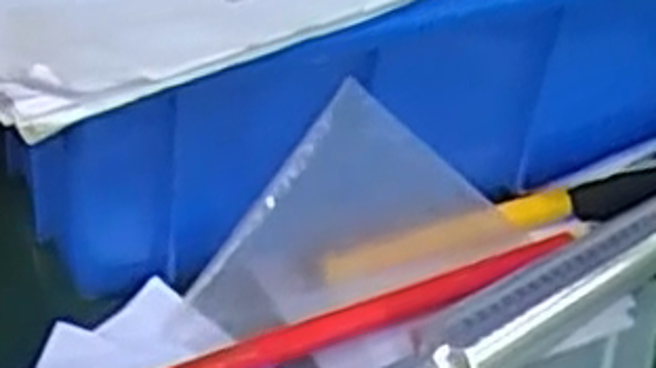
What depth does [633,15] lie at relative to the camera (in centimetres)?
36.8

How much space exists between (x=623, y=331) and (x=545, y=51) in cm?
7.9

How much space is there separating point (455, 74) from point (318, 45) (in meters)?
0.053

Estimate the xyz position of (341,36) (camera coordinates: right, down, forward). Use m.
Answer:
(0.003, -0.035, 0.315)

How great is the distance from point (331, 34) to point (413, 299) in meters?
0.087

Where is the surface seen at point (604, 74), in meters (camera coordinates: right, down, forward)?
(0.076, -0.030, 0.380)

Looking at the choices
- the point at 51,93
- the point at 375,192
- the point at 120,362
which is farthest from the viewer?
the point at 375,192

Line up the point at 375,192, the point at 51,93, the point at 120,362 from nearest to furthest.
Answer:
the point at 51,93 → the point at 120,362 → the point at 375,192

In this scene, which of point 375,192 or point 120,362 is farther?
point 375,192

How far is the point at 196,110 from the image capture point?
1.004 feet

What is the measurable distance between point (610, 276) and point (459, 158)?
52 millimetres

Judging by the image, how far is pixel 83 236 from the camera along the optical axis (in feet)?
1.151

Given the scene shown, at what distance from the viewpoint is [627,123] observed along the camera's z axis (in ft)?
1.312

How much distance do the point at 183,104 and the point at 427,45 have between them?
7.0 centimetres

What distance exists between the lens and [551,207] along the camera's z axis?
0.392 m

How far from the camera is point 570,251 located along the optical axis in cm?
36.5

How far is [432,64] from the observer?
0.345 meters

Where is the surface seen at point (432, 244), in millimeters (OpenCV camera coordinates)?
(29, 17, 373)

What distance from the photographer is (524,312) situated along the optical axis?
1.138 feet

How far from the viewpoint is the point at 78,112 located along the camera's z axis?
0.281 metres

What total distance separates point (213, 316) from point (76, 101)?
0.086 meters

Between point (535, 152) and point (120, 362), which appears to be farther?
point (535, 152)
